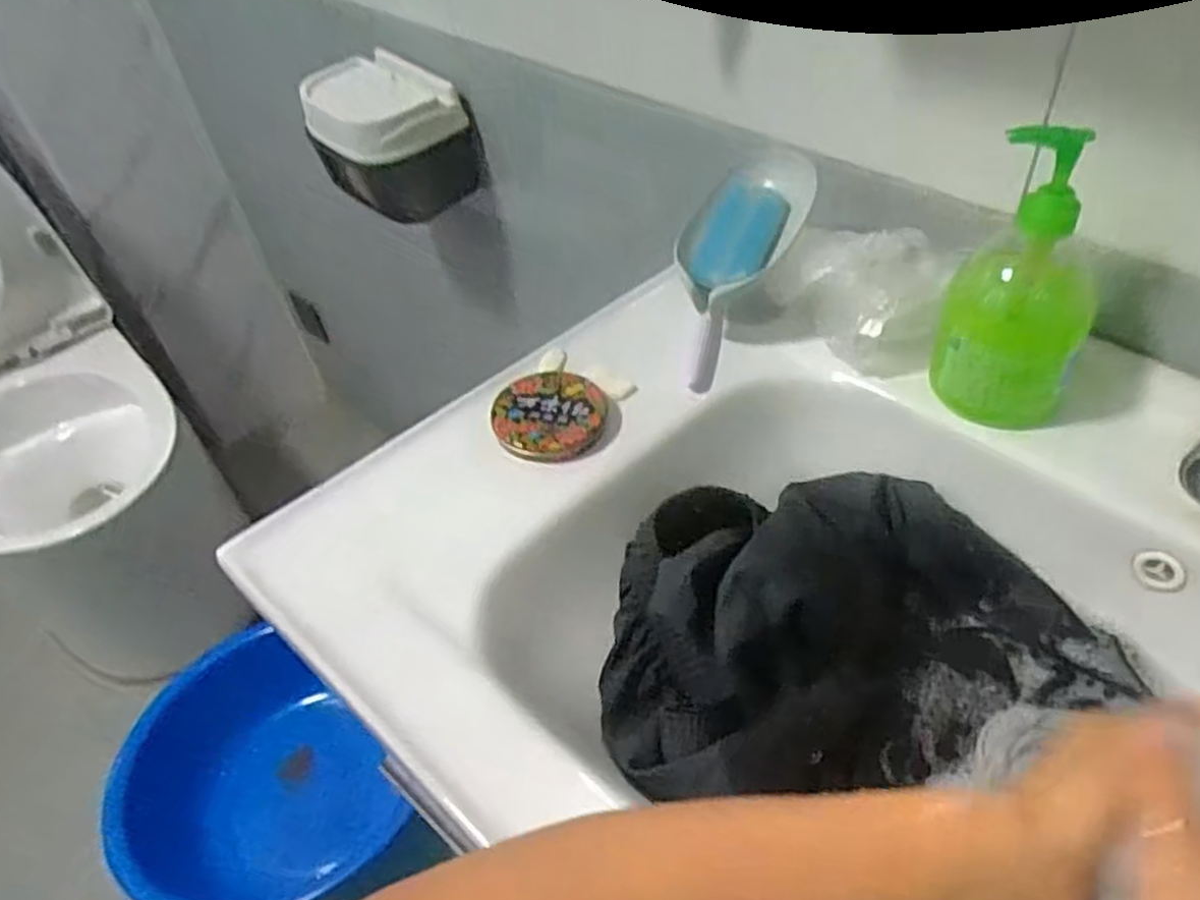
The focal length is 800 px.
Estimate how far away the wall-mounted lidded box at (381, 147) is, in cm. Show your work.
Opposite edges: (348, 57), (430, 222)
Physical size: about 19.8 cm
Apparent size = sqrt((430 - 348)^2 + (222 - 57)^2) = 184 px
Depth = focal length * physical size / apparent size = 800 * 19.8 / 184 = 86.1 cm
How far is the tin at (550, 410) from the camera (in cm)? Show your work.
Opposite edges: (489, 416), (609, 416)
Physical size: about 7.6 cm
Apparent size = 609 - 489 = 120 px
Depth = focal length * physical size / apparent size = 800 * 7.6 / 120 = 50.7 cm
